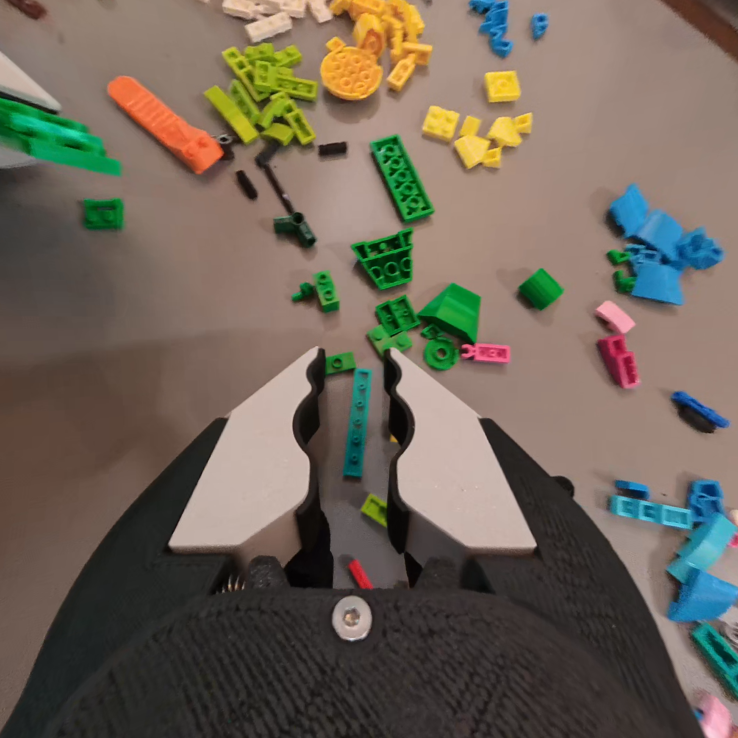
> Need to know the nearer one: pixel (x=45, y=234) or pixel (x=680, y=60).
Looks like pixel (x=45, y=234).
> Looking at this photo, what's the depth of pixel (x=195, y=30)? Answer in centimetres.
Approximately 19 cm.
> Depth of pixel (x=705, y=388) from the viewer? Answer in centimetres.
The depth is 17 cm.
> Is pixel (x=540, y=247) more distant from the camera than 40 cm? True or false?
false
